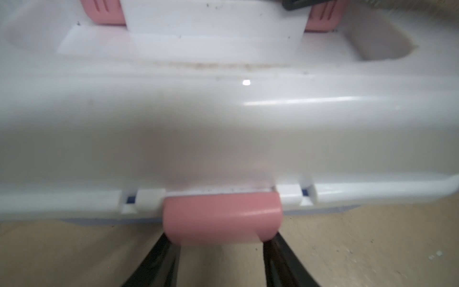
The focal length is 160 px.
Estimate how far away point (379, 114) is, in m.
0.05
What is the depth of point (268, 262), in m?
0.07
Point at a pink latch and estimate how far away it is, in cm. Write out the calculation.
Pixel: (221, 218)
Endpoints: (163, 222), (283, 215)
Span in pixels = √((283 − 163)² + (222 − 215)²) = 120 px
Real span ≈ 4.8 cm
Distance from the camera = focal length × real span / span in pixels = 160 × 4.8 / 120 = 6.4 cm
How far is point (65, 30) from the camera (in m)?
0.07
